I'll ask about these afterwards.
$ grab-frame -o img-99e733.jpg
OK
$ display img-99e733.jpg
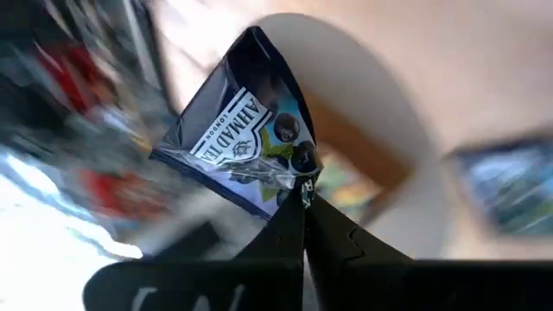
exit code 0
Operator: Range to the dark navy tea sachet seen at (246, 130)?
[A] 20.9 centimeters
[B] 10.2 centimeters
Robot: [B]
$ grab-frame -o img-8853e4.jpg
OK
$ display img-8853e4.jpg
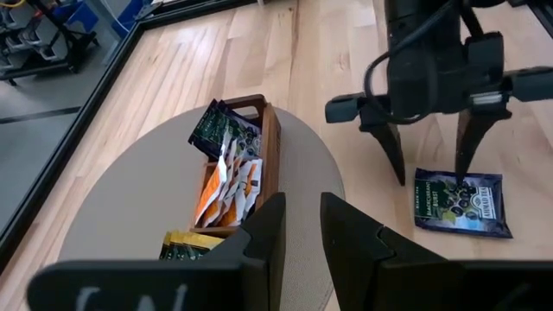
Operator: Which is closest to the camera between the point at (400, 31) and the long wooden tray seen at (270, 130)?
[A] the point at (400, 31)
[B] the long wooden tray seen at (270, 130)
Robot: [A]
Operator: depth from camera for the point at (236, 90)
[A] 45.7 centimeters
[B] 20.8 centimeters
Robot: [A]
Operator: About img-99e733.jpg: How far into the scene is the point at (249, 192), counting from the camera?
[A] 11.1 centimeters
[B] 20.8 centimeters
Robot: [A]
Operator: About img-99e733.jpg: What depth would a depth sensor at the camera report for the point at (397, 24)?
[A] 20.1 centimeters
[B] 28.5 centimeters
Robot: [A]
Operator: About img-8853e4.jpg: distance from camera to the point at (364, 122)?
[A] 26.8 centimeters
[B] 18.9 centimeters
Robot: [A]
